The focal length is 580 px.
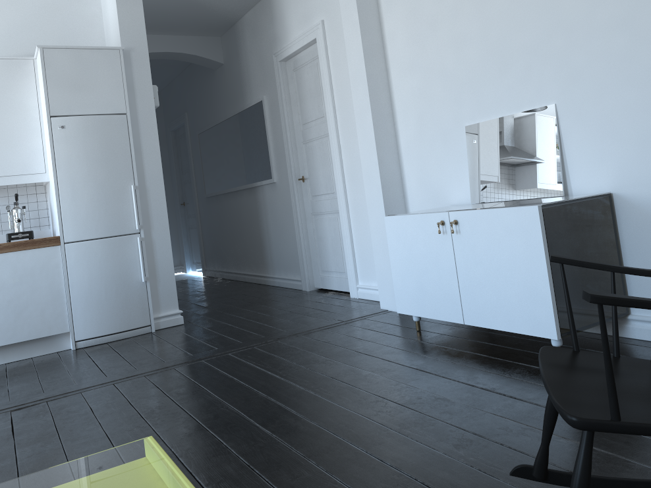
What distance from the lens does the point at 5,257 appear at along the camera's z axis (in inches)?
170

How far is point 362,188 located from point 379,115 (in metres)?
0.77

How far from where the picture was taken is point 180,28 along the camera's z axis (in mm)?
6547

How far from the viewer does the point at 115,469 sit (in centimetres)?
713

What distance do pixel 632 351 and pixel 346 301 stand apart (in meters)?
2.62

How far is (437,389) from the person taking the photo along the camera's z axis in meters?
2.63

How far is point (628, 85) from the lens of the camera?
2.73 meters

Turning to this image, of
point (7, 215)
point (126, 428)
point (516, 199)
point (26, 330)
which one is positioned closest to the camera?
point (126, 428)

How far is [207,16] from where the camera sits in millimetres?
6233

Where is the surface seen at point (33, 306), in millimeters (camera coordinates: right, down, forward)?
(-2180, 461, 4414)

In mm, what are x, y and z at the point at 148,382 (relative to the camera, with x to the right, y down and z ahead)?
(-986, 768, 3351)

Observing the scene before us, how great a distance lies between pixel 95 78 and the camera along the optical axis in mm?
4586

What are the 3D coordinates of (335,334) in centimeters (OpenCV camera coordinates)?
(6, 59, 392)

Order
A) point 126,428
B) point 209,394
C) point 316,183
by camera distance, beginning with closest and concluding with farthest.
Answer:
point 126,428, point 209,394, point 316,183

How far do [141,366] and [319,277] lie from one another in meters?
2.40

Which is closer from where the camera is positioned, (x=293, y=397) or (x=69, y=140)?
(x=293, y=397)

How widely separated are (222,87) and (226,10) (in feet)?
4.09

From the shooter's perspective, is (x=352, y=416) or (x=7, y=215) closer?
(x=352, y=416)

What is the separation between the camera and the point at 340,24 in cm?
474

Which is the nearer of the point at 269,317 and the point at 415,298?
the point at 415,298

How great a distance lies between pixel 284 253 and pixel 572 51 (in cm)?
398

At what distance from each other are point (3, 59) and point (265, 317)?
297cm

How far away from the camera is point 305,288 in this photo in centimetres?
596
